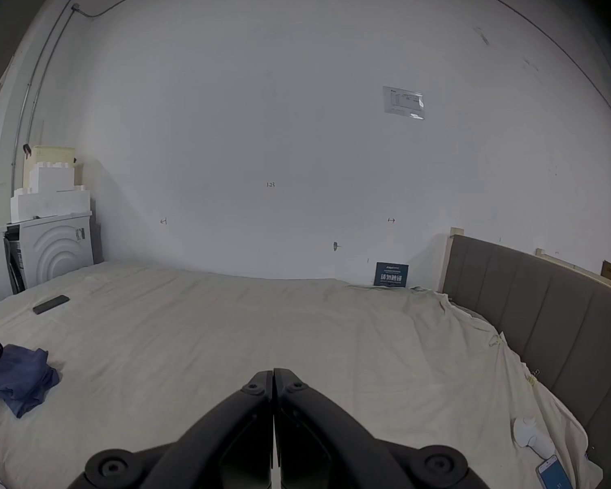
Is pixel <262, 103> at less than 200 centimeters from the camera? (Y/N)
Y

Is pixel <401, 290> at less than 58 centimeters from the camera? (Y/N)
N

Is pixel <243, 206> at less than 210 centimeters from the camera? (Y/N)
Y

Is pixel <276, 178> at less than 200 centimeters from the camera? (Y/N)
Y

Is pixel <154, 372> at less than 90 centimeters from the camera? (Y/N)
Y

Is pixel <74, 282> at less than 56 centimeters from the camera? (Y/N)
N

